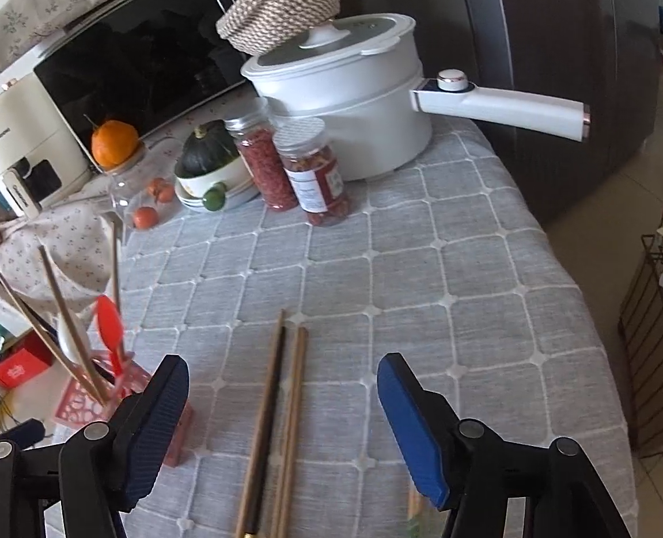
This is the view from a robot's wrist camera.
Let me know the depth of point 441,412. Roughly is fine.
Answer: 9 cm
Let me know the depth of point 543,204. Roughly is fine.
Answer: 61 cm
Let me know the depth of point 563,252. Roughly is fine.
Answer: 63 cm
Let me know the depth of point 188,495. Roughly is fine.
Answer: 24 cm
